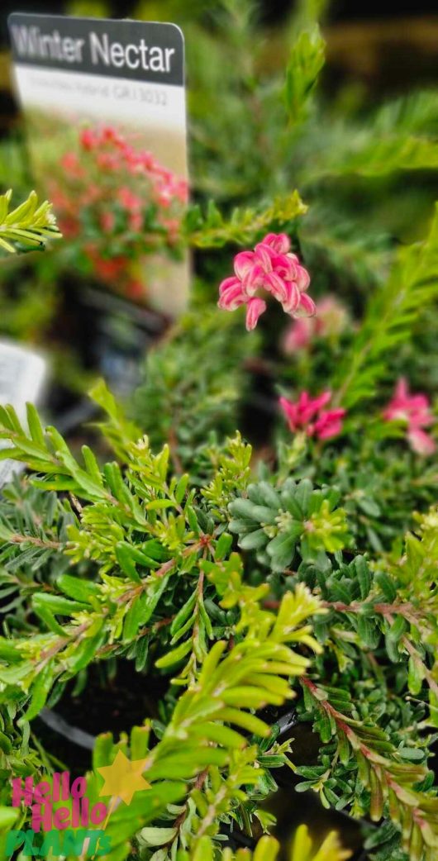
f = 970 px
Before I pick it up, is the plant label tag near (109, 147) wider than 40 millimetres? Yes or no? Yes
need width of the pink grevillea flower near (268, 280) 2.8 centimetres
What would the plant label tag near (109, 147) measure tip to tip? 12.5 centimetres
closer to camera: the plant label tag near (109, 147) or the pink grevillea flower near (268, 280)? The pink grevillea flower
